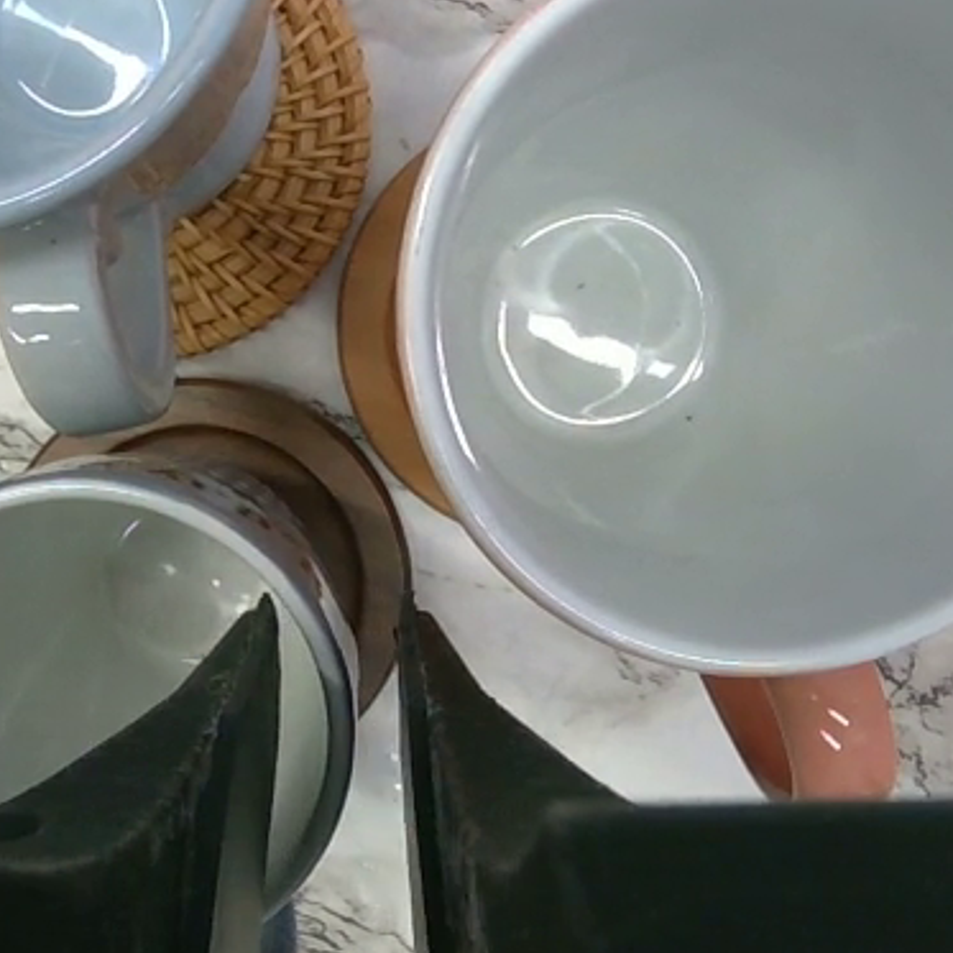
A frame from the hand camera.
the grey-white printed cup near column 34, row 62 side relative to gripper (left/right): Left
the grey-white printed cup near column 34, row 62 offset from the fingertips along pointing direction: 0.10 meters
